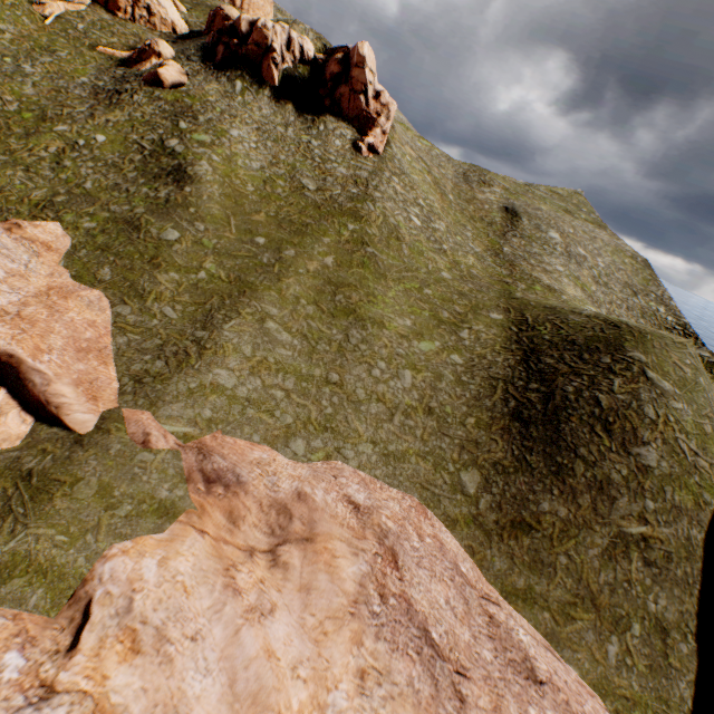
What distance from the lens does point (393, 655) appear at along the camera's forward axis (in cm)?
1350

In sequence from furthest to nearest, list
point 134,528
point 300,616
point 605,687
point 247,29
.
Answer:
point 247,29, point 605,687, point 134,528, point 300,616

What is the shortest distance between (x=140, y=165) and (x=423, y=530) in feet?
118

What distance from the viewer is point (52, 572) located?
1313 centimetres

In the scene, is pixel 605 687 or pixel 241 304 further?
pixel 241 304

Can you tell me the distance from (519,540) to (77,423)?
2300cm

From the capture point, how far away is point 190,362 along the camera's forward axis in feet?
66.9

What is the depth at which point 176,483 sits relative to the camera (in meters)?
16.3

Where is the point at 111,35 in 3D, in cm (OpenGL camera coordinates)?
(-3047, 3987, -4422)

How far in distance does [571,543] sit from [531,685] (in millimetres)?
7364

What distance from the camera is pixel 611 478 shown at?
20781mm

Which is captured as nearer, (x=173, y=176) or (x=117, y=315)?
(x=117, y=315)

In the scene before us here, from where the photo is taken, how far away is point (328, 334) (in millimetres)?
24891

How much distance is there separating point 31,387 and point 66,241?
42.8 ft

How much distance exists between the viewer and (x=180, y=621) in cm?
1269

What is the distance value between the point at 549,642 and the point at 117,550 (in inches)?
770

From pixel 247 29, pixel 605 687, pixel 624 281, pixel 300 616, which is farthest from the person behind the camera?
pixel 624 281

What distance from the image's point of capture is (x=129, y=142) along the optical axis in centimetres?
3234

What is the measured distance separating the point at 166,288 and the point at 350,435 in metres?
15.7

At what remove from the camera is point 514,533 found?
63.8 ft

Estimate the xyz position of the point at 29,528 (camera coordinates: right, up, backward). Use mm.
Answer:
(-12597, -6588, -13734)

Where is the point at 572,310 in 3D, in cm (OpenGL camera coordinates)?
(1850, 397, -3059)

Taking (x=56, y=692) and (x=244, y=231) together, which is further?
(x=244, y=231)
